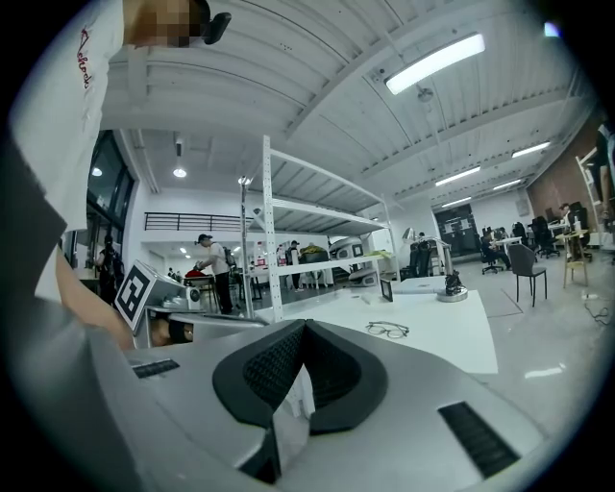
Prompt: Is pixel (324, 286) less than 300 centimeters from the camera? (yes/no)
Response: no

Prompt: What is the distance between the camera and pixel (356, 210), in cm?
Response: About 239.2 centimeters.

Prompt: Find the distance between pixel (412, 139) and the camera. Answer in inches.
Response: 74.8 inches, roughly.

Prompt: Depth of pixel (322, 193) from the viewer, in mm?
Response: Pixel (322, 193) sits about 1669 millimeters away.

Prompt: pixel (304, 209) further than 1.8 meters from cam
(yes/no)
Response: no

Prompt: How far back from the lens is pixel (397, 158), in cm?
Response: Depth: 228.6 centimeters.

